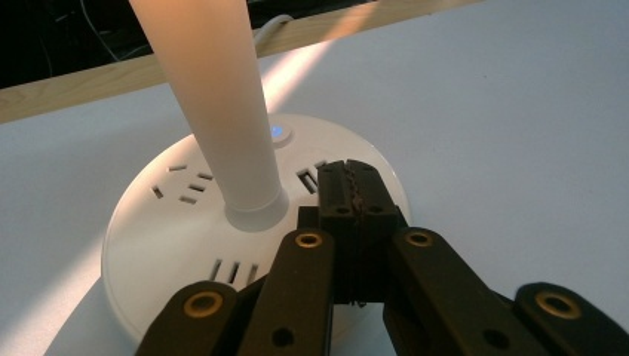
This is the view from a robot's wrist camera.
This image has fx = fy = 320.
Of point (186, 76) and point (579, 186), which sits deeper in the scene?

Point (579, 186)

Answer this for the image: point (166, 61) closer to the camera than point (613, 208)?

Yes

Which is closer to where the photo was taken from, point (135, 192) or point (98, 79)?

Point (135, 192)

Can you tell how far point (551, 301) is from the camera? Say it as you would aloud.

Six centimetres

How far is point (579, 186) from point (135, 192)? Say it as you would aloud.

Twenty-one centimetres

